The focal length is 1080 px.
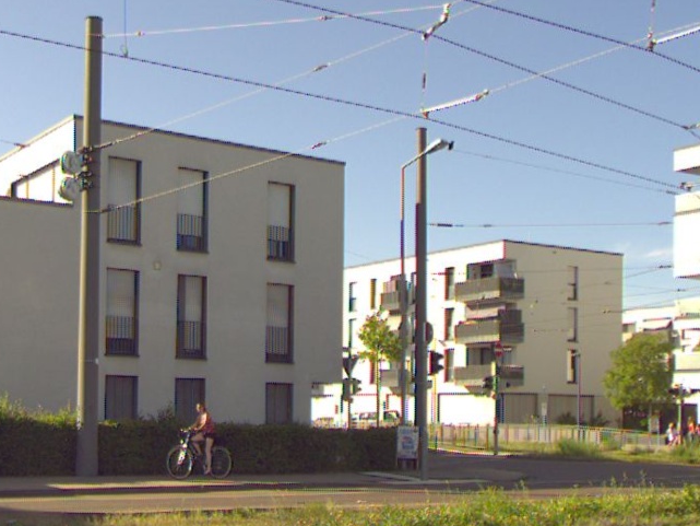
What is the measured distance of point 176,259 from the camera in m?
30.2

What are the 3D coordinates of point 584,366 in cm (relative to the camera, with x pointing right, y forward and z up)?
(1662, 8276, -744)

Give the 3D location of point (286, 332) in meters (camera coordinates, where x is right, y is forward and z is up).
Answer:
(-1.96, 32.69, -1.99)

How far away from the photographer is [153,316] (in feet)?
96.6

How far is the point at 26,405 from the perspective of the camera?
26521mm

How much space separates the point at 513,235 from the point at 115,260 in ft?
175

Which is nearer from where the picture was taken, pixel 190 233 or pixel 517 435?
pixel 190 233

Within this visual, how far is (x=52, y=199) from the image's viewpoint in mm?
27655

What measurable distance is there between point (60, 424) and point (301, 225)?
40.3 feet

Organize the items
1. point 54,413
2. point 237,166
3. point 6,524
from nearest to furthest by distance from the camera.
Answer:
point 6,524, point 54,413, point 237,166

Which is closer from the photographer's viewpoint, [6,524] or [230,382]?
[6,524]

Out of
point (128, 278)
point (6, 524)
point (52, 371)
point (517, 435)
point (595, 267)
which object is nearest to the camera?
point (6, 524)

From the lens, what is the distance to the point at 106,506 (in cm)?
1374

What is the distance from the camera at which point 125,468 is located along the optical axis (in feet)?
78.1

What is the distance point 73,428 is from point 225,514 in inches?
410

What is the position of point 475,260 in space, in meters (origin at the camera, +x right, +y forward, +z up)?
(8.73, 81.82, 0.06)

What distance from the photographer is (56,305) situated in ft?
89.9

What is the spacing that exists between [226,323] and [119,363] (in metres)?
3.75

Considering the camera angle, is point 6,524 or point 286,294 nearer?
point 6,524

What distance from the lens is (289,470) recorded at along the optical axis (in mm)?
24426

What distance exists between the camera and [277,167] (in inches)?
1297

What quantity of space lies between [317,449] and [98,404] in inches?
232

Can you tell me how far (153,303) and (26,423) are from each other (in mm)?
7572
